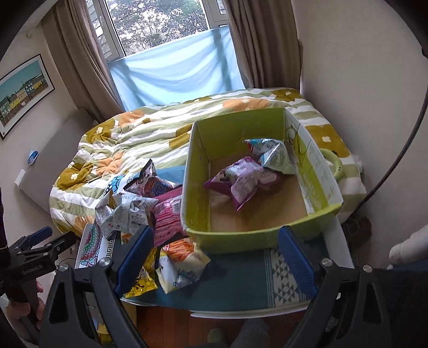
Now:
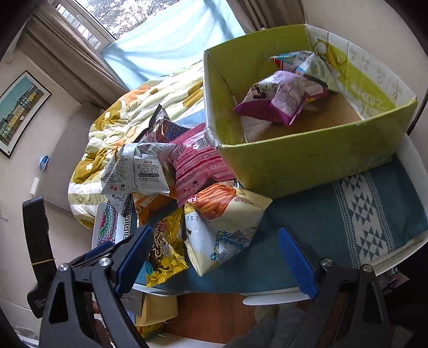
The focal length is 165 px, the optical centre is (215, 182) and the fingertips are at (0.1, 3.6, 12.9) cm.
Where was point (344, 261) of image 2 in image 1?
[262, 302]
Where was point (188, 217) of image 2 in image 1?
[162, 258]
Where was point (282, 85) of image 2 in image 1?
[240, 178]
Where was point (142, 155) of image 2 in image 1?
[135, 208]
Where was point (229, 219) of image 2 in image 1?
[186, 264]
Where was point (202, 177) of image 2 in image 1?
[173, 230]
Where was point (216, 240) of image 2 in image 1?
[177, 274]
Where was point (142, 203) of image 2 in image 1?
[128, 237]
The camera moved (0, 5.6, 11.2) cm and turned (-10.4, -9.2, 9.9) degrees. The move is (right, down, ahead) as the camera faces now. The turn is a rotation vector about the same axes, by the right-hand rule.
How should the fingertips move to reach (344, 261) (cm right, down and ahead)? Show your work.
Match in image 1: (262, 302)
Lens distortion: too large to triangulate
Estimated depth ≈ 13.8 cm
Right of the camera ≈ 16.0 cm
Down from the camera ≈ 9.7 cm
Offset = (right, down, depth) - fingertips = (16.0, 9.7, 13.8) - (0.1, 3.6, 12.9) = (15.9, 6.1, 0.9) cm
Between the fingers? no
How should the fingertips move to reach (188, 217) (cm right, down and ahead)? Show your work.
Match in image 1: (162, 258)
Lens distortion: too large to triangulate
Estimated depth ≈ 17.4 cm
Right of the camera = (x - centre x) × depth / focal length = (188 - 215) × 17.4 / 165 = -2.8 cm
Down from the camera = (y - centre y) × depth / focal length = (217 - 182) × 17.4 / 165 = 3.7 cm
Offset = (right, down, depth) - fingertips = (-2.8, 3.7, 17.4) - (0.1, 3.6, 12.9) = (-2.9, 0.1, 4.5) cm
Between the fingers? no
